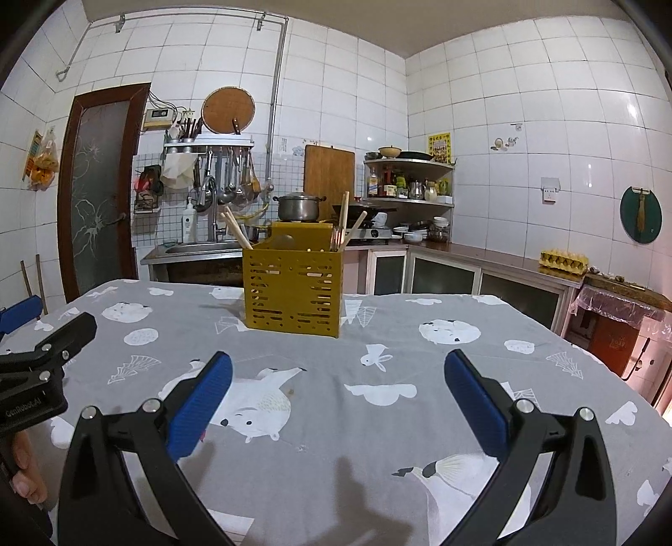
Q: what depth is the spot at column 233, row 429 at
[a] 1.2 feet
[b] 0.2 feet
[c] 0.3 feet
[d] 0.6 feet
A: d
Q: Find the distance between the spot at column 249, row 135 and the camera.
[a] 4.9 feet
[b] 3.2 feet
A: a
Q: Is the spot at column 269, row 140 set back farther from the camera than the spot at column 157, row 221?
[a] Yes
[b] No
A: a
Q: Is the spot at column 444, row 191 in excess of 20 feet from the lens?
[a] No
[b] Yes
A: a
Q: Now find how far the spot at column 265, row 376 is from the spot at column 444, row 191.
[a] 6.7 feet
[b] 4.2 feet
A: a
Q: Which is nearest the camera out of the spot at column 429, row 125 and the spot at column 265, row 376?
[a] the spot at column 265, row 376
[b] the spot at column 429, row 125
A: a
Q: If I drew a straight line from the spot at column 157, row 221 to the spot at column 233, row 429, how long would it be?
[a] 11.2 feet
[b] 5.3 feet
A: b
